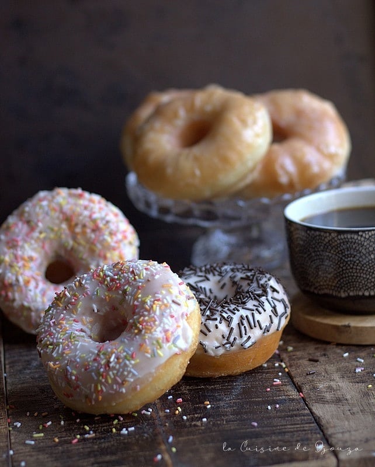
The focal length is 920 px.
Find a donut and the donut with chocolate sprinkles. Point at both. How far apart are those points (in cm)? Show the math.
Donut: at (118, 336), depth ≈ 51.9 cm
Donut with chocolate sprinkles: at (236, 317), depth ≈ 52.6 cm
Offset across the image ≈ 6.8 cm
Depth offset = 52.6 - 51.9 = 0.7 cm
Total distance = sqrt(offset across the image^2 + depth offset^2) = sqrt(6.8^2 + 0.7^2) = 6.8 cm
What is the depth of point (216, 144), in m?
0.659
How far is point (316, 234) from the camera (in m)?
0.555
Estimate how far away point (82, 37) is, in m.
0.772
